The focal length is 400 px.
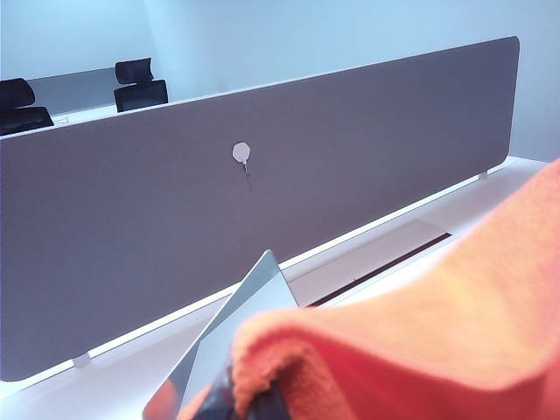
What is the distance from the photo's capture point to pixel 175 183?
586 millimetres

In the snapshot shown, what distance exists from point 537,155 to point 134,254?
3.756 ft

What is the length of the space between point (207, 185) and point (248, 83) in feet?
7.659

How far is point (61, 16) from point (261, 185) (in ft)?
12.223

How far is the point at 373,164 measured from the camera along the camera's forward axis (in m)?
0.808

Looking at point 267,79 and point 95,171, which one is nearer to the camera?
point 95,171

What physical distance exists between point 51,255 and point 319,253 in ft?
1.539

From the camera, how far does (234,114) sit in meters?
0.606

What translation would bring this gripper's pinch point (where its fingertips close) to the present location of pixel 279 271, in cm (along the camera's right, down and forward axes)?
(0.1, 2.3, 30.2)

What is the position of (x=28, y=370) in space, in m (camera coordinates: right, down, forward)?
(-0.358, 0.220, 0.549)

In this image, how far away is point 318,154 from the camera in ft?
2.367

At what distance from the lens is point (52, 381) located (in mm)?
572

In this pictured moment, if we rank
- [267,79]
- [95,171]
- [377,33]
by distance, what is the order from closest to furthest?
[95,171] < [377,33] < [267,79]

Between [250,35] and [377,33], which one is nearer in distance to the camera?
[377,33]

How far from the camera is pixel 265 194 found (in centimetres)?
68.2

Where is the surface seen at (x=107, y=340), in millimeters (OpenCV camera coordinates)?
(-271, 195, 601)

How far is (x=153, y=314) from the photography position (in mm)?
631

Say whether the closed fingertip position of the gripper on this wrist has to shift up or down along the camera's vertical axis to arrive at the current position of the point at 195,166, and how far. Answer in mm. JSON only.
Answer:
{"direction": "up", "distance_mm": 105}

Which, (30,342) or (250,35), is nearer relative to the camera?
(30,342)

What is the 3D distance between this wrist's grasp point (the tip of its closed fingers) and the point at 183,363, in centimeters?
19.4

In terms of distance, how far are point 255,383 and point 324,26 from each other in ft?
6.865

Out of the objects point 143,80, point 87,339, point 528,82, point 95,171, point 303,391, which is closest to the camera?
point 303,391

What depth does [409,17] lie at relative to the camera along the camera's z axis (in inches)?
57.04

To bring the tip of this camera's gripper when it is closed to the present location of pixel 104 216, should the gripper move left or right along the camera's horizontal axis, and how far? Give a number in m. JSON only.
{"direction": "left", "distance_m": 0.240}

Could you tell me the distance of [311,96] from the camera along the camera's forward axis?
2.217 feet

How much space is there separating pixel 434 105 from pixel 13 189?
0.777m

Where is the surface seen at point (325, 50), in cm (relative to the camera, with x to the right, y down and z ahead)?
(18.7, -80.1, 198.6)
